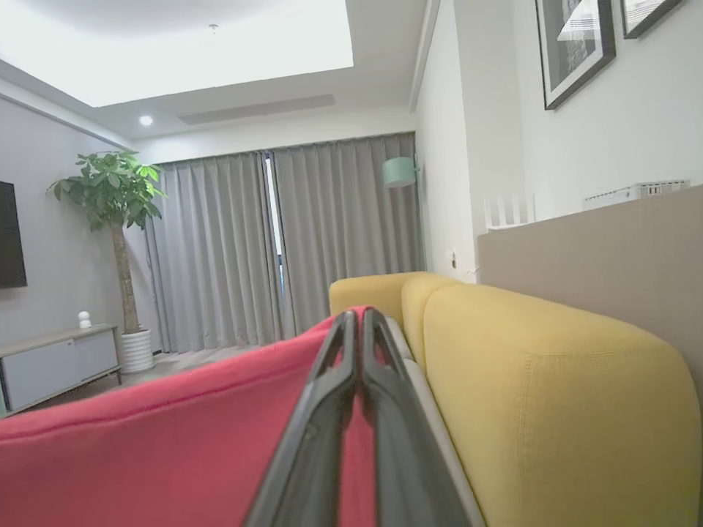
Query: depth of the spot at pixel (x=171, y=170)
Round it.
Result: approx. 386 centimeters
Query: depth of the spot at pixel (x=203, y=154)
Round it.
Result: approx. 379 centimeters
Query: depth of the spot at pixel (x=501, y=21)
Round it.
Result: approx. 178 centimeters
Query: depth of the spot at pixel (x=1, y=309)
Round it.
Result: approx. 227 centimeters
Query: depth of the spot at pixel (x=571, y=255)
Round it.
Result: approx. 89 centimeters
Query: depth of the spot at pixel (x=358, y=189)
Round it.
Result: approx. 373 centimeters
